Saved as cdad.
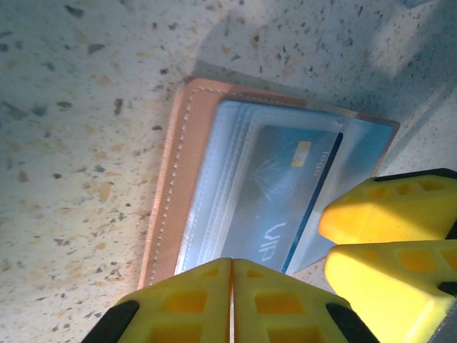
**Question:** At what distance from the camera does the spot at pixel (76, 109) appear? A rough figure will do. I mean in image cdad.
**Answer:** 65 mm

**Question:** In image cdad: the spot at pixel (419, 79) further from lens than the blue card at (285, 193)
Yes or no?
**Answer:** yes

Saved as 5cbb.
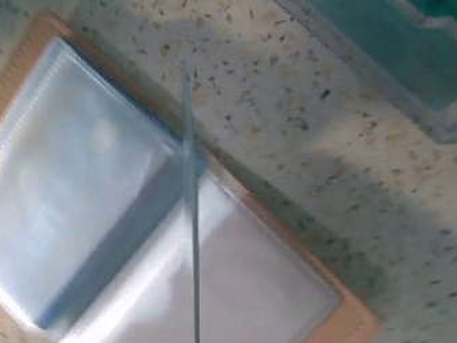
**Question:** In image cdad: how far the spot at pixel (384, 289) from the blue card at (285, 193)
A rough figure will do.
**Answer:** 48 mm

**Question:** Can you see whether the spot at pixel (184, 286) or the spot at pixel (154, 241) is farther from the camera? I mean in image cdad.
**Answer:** the spot at pixel (154, 241)

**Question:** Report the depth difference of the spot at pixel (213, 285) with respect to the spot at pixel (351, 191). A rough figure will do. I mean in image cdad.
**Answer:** -68 mm

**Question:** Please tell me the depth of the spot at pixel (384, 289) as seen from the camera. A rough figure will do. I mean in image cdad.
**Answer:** 91 mm

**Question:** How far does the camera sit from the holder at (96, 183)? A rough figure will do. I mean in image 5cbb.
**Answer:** 183 mm

